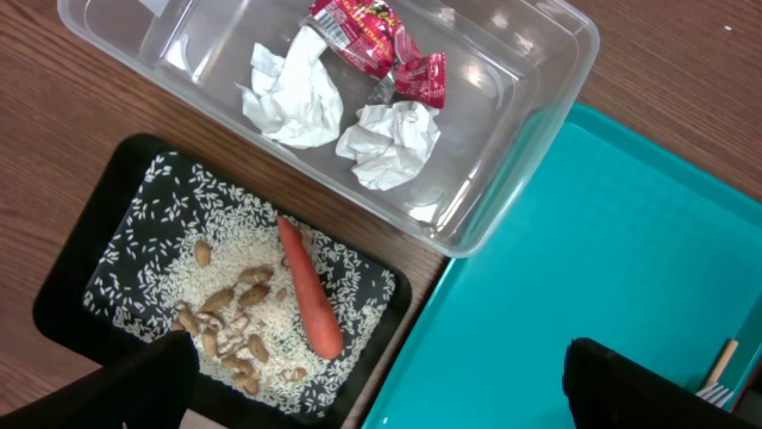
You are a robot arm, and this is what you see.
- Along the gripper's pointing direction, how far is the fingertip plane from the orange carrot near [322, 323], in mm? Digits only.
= 184
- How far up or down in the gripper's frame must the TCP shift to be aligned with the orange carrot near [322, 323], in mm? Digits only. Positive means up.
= -154
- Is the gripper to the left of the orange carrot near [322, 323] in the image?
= No
